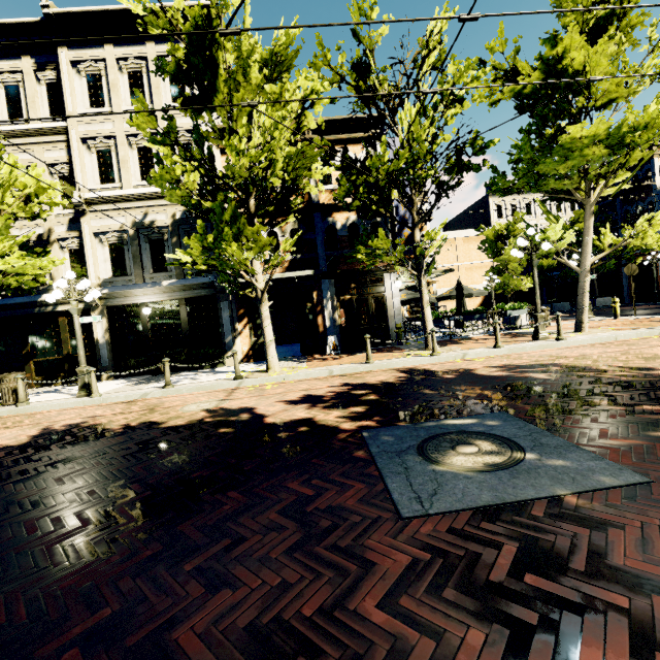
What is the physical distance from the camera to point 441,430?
4.23 meters

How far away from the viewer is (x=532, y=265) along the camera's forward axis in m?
10.9

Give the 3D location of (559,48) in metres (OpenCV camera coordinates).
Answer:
(6.27, -7.68, 9.02)

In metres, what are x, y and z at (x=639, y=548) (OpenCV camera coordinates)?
(1.88, 1.33, 2.01)

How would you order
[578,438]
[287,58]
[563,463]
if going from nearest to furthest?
1. [563,463]
2. [578,438]
3. [287,58]

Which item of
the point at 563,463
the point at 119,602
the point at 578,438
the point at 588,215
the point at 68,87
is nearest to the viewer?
the point at 119,602

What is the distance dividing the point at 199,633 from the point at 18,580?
1.64 m

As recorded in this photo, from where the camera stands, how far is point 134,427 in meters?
6.15

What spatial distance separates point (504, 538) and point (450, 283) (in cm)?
3438

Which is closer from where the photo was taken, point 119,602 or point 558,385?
point 119,602

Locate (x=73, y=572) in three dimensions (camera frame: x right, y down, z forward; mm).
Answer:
(-1825, 1729, 2350)

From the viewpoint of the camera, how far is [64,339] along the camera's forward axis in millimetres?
13617

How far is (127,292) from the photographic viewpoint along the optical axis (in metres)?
13.1

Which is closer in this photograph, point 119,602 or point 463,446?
point 119,602

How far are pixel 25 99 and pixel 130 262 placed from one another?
306 inches

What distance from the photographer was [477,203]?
38938 mm

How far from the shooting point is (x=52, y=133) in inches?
519

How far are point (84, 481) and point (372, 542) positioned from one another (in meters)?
3.65

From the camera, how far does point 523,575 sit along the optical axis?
1.90 metres

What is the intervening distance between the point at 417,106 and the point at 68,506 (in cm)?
1182

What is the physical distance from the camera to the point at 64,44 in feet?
42.5

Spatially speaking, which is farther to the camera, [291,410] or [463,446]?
[291,410]

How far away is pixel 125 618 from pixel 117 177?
619 inches
